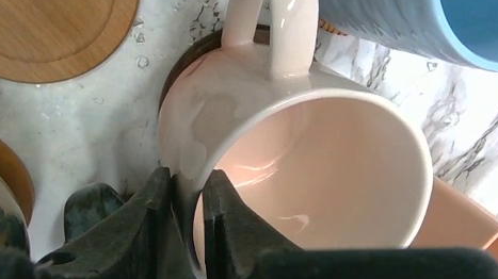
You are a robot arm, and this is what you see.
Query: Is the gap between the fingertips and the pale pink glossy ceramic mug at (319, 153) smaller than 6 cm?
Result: no
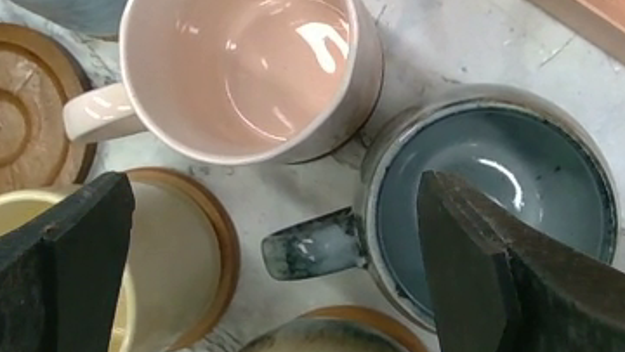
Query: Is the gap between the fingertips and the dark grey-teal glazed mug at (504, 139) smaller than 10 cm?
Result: no
